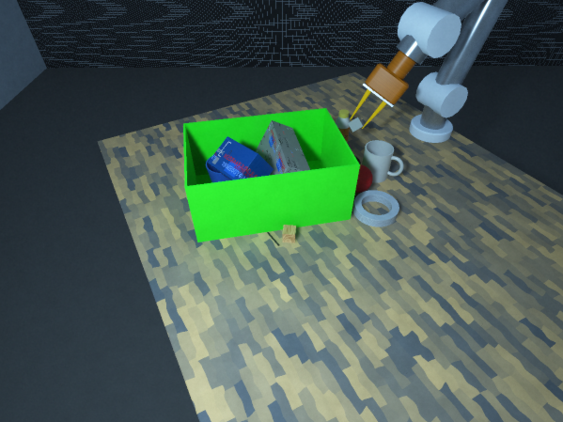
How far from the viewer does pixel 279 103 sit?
1.372 m

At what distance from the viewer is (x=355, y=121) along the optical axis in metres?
1.040

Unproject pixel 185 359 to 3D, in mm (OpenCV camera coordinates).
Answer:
(-175, 271, 682)

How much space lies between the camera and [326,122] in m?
1.004

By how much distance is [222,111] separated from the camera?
1.334 meters

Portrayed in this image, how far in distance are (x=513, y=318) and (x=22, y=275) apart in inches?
78.85

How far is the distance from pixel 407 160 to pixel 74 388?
4.765 feet

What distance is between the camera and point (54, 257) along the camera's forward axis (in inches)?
73.32

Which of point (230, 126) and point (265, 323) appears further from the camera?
point (230, 126)

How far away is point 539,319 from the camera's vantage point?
2.428ft

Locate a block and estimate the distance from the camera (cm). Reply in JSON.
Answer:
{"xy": [289, 233], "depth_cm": 86.6}

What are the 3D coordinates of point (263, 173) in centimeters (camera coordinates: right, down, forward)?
(-4.0, -8.6, 84.6)

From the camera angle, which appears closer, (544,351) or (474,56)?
(544,351)

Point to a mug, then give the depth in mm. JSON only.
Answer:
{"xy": [380, 163], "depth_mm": 995}

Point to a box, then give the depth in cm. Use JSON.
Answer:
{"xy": [239, 162], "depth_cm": 82.6}

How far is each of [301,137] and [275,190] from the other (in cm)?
28.5

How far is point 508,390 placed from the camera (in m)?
0.643

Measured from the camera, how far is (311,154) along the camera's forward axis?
109.7 cm

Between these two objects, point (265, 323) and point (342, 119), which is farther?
point (342, 119)

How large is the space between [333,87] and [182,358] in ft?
3.774
